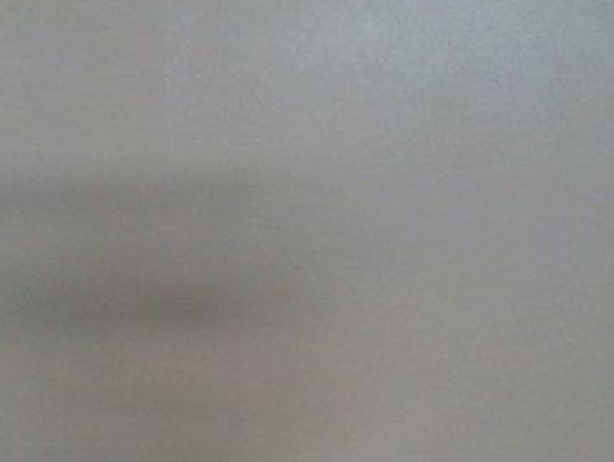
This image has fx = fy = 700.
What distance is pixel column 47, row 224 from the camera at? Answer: I'd estimate 59.4 cm.
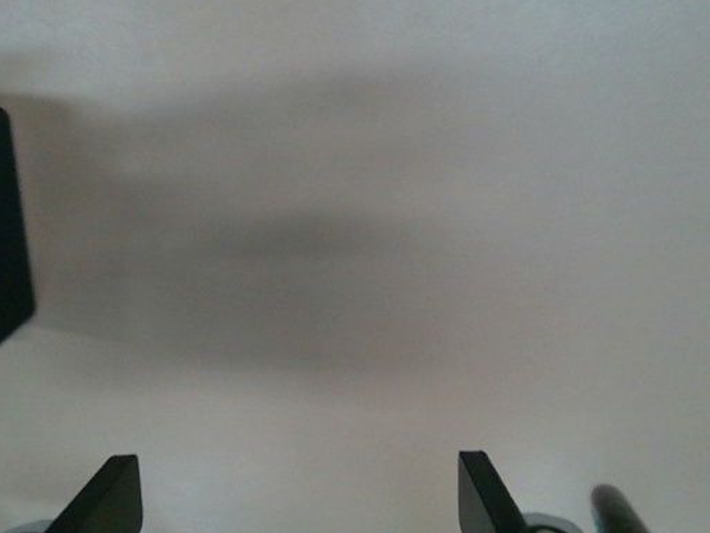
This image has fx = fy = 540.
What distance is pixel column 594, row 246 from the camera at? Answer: I'd estimate 45.4 cm.
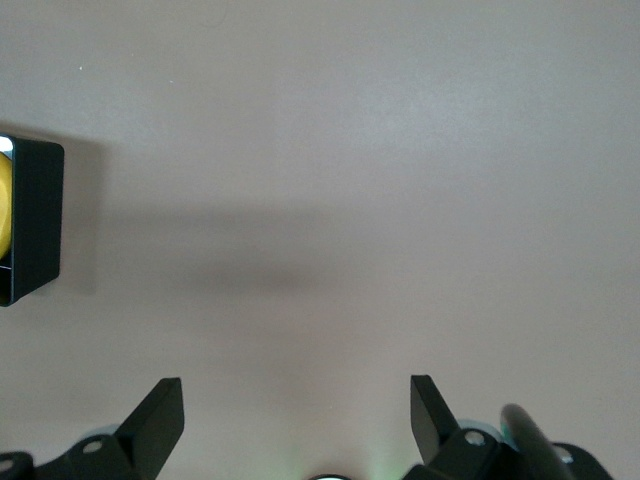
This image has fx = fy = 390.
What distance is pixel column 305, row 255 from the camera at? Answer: I'd estimate 60.9 cm.
